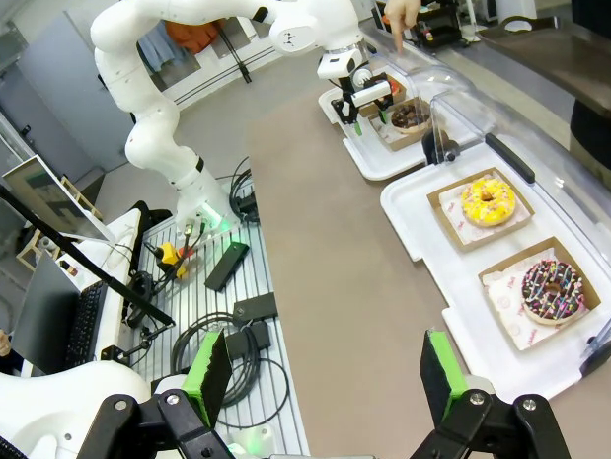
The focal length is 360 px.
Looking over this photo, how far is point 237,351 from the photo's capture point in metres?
0.74

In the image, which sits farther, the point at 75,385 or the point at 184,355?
the point at 184,355

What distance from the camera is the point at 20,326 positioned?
2.293ft

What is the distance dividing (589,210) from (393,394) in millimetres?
343

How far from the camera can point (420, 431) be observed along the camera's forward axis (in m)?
0.39

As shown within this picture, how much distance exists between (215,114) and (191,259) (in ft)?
9.43

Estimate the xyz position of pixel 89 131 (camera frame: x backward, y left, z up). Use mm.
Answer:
(-3860, 2743, 1259)

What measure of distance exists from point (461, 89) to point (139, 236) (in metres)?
1.13

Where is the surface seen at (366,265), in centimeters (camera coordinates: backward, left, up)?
(-59.5, -10.3, -6.0)

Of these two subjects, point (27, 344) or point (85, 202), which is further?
point (85, 202)

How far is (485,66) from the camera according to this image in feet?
7.86

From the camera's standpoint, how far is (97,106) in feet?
11.99

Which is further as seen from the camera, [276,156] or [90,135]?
[90,135]

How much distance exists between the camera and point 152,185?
3.17m

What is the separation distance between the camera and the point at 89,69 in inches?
130.76

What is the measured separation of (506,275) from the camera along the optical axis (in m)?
0.47

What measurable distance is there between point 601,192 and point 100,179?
15.983 ft
